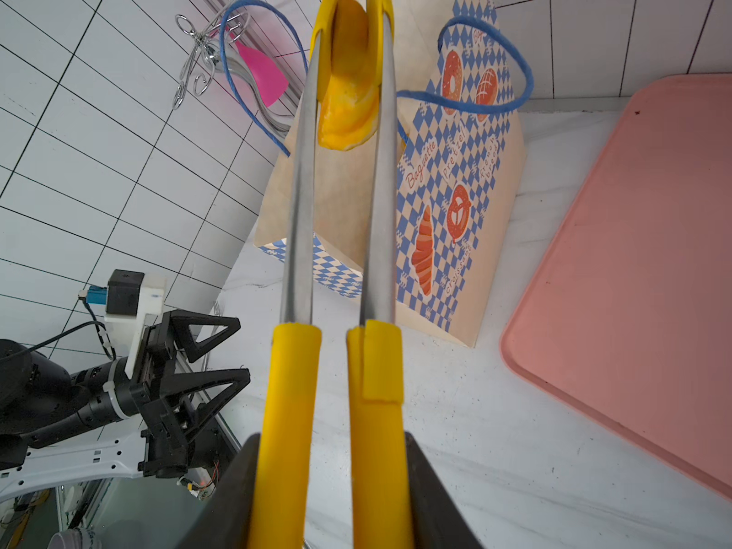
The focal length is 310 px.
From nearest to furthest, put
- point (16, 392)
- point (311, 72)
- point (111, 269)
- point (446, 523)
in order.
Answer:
point (446, 523), point (311, 72), point (16, 392), point (111, 269)

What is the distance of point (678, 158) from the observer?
38.9 cm

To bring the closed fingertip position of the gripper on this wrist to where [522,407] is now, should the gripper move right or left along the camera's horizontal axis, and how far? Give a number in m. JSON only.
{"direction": "right", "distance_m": 0.191}

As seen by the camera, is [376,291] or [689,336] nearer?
[376,291]

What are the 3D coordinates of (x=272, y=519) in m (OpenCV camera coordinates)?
(-0.020, 0.048, 0.062)

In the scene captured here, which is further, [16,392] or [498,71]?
[498,71]

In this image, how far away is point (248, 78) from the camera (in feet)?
1.972

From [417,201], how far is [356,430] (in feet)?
0.704

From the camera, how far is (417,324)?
0.331 m

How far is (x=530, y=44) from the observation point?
0.450 m

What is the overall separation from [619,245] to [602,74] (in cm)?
22.3

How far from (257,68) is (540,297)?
0.688 metres

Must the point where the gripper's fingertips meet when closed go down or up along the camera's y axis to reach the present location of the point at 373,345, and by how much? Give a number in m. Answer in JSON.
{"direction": "up", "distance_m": 0.035}

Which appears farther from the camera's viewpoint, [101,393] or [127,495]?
[127,495]

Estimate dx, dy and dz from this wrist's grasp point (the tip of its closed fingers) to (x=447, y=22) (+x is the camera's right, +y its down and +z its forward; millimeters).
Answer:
(73, -234, 154)

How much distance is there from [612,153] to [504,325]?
240mm

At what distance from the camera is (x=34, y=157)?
48.0 centimetres

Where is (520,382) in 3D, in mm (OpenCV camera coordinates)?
(181, 121, 394)

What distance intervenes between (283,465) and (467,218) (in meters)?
0.320

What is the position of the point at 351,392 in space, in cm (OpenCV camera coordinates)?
(-0.4, 2.6, 7.3)

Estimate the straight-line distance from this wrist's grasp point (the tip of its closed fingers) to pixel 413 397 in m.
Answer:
0.379

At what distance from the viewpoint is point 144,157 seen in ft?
2.019

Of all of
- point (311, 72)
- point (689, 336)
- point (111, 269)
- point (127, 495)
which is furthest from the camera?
point (127, 495)

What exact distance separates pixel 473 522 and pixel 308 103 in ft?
1.443

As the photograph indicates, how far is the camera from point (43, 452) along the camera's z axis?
0.391m

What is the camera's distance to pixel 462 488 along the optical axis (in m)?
0.386

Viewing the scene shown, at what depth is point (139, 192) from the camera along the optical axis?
62.6 centimetres
